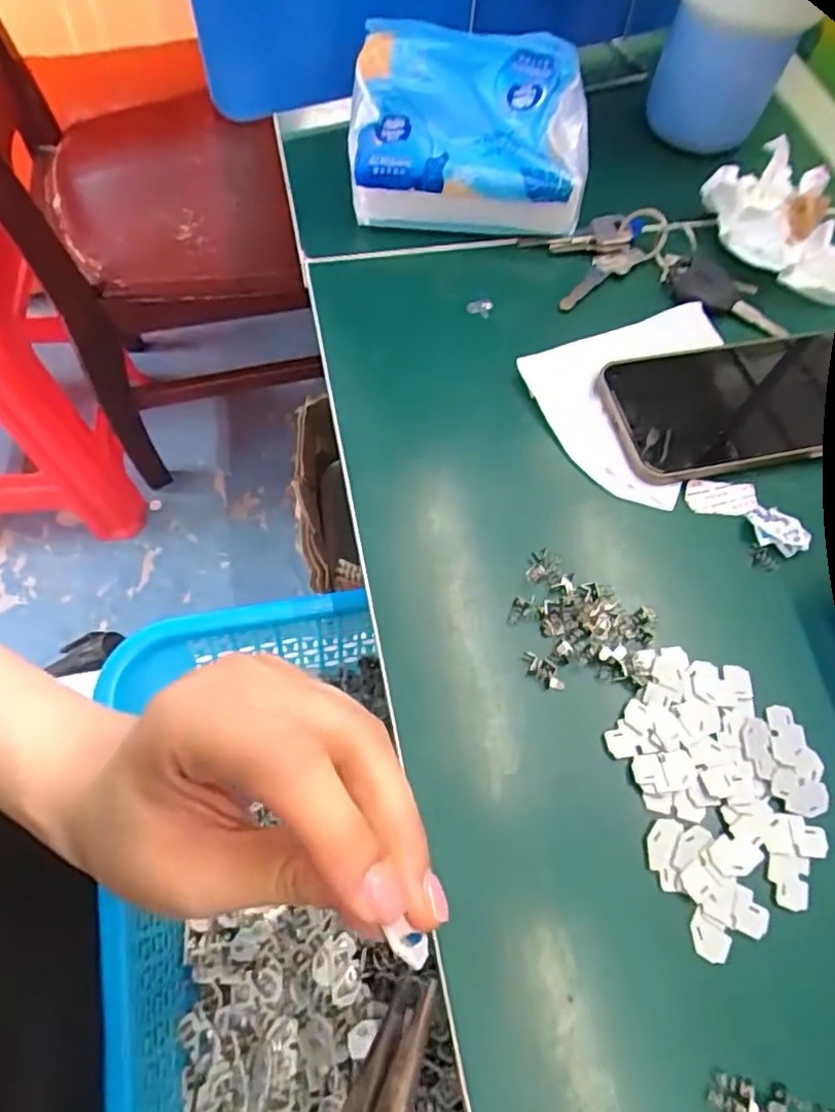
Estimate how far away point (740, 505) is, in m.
0.324
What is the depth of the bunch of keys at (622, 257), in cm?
39.6
